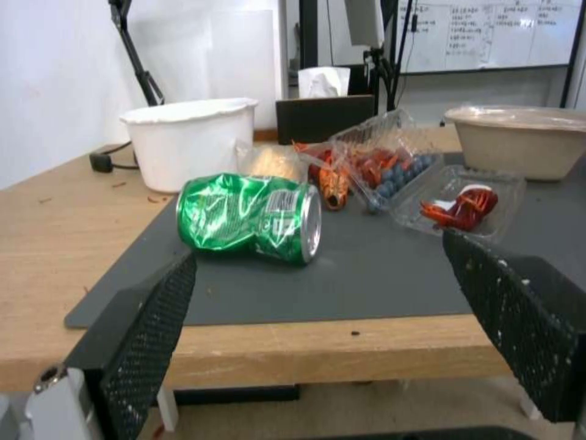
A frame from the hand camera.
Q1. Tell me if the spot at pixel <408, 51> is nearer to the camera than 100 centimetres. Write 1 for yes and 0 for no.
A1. 0

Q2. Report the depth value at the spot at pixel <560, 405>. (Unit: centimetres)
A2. 6.8 centimetres.

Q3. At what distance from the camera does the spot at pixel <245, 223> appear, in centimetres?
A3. 28.8 centimetres.

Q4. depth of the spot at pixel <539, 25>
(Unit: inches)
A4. 90.2 inches.

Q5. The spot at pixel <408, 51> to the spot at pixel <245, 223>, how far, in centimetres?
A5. 249.0 centimetres.

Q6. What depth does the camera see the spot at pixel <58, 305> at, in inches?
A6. 10.3 inches.

